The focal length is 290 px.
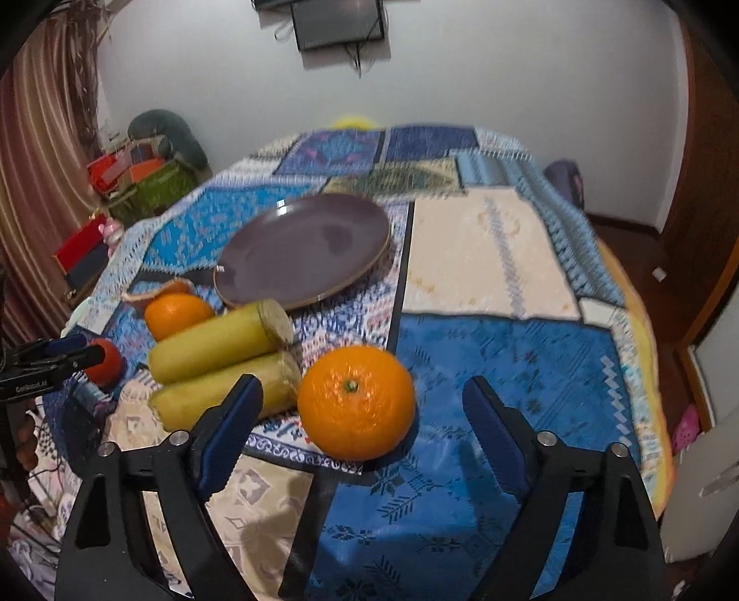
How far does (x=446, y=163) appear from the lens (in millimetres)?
477

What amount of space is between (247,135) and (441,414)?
1.647 meters

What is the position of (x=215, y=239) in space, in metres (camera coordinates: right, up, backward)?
(-0.203, 0.094, -0.355)

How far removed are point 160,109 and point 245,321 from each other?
1.932 meters

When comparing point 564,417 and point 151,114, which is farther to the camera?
point 151,114

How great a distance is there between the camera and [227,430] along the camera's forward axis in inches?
3.01

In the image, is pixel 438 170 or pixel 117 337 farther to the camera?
pixel 438 170

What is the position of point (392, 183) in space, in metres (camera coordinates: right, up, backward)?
(0.054, 0.209, -0.451)

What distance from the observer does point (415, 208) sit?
346 mm

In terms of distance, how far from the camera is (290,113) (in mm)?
1188

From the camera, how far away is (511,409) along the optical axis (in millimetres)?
80

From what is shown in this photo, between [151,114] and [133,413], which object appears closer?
[133,413]

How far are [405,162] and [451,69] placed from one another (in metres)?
0.958

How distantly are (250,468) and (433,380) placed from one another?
13.4 cm

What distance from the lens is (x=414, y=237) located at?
0.998ft

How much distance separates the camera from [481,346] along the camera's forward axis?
0.654 ft

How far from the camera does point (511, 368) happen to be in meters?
0.182

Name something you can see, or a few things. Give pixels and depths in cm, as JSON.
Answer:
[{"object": "orange", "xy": [355, 401], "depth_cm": 13.6}]
